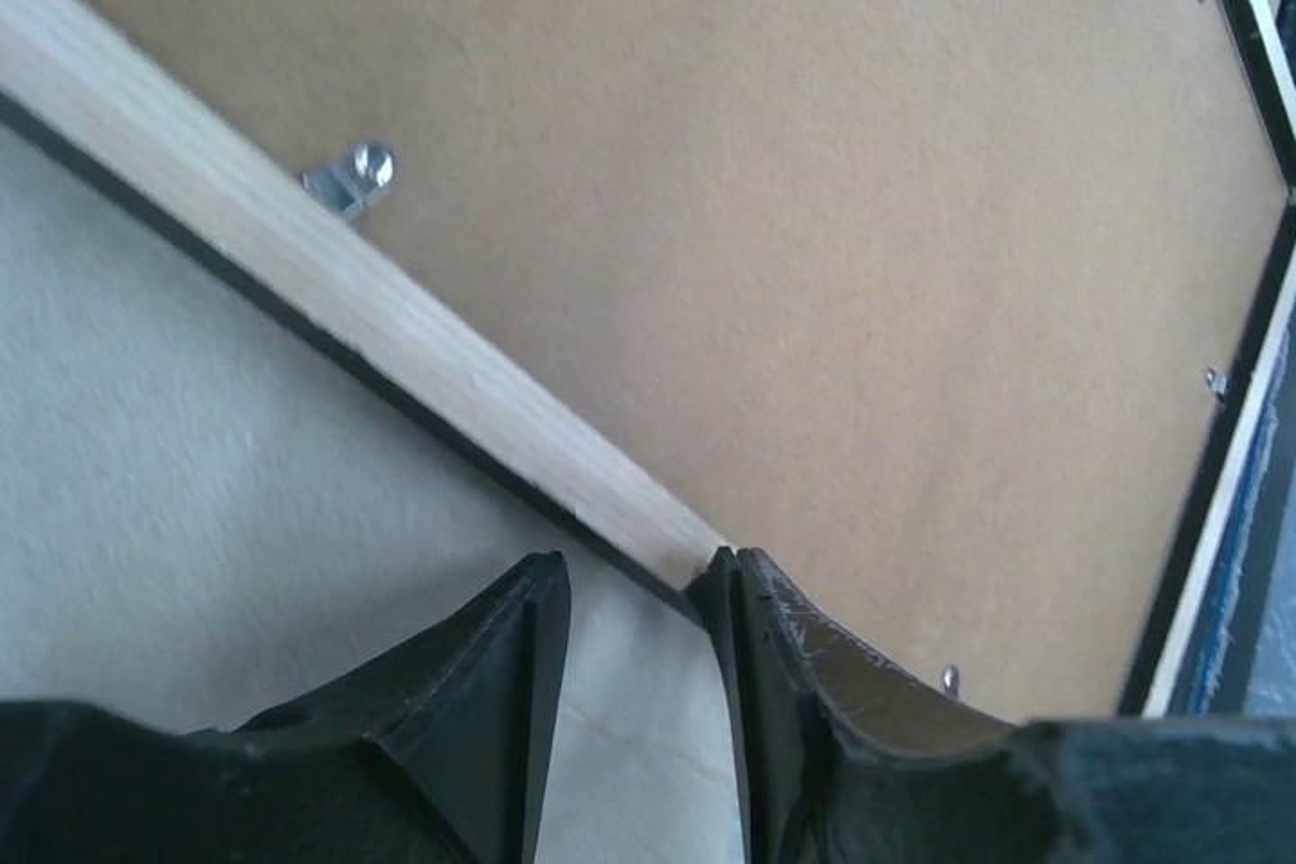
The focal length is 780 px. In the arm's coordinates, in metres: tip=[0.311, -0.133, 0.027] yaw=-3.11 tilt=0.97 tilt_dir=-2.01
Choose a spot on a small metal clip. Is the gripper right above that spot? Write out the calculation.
Small metal clip: at (350, 184)
Where the gripper would land: (647, 570)
Error right in the image ≈ -0.053 m
Error up in the image ≈ 0.066 m
Image right, in the arm's axes = (cos(yaw), sin(yaw)) = (cos(-3.11), sin(-3.11)) = (-1.000, -0.032)
Image up, in the arm's axes = (-sin(yaw), cos(yaw)) = (0.032, -1.000)
Move = error right × image right + error up × image up = -0.053 × (-1.000, -0.032) + 0.066 × (0.032, -1.000) = (0.055, -0.064) m
Target = tip + move = (0.311, -0.133) + (0.055, -0.064) = (0.366, -0.197) m
Distance to move = √(0.055² + (-0.064)²) = 0.084 m
Lined up (within 0.02 m)? 0.084 ≥ 0.02, so no
